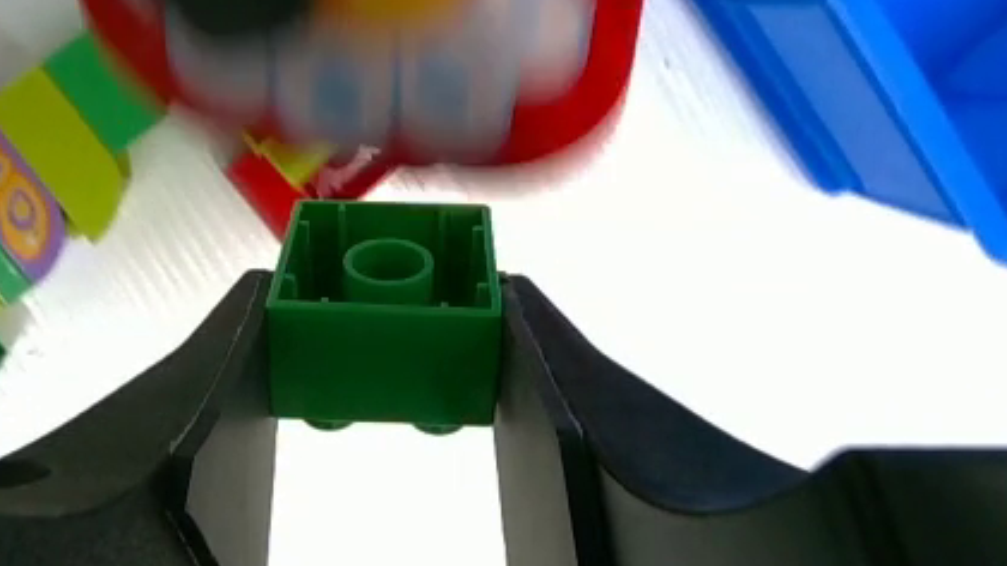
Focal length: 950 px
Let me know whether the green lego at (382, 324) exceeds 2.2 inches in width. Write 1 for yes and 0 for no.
0
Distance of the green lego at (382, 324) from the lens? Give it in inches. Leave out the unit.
4.9
